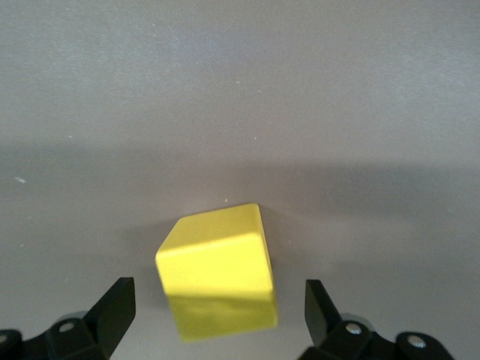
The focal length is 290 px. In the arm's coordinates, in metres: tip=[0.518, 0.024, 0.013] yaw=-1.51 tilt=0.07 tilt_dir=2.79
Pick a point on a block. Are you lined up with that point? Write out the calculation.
Block: at (216, 272)
Where the gripper would land: (222, 286)
Gap right in the picture ≈ -0.001 m
Gap up in the picture ≈ 0.024 m
Picture right, in the arm's axes = (cos(yaw), sin(yaw)) = (cos(-1.51), sin(-1.51)) = (0.061, -0.998)
Picture up, in the arm's axes = (-sin(yaw), cos(yaw)) = (0.998, 0.061)
Move = gap right × picture right + gap up × picture up = -0.001 × (0.061, -0.998) + 0.024 × (0.998, 0.061) = (0.024, 0.002) m
Target = tip + move = (0.518, 0.024) + (0.024, 0.002) = (0.542, 0.026) m
Distance to move = √(0.024² + 0.002²) = 0.024 m
Lined up (within 0.02 m)? 0.024 ≥ 0.02, so no
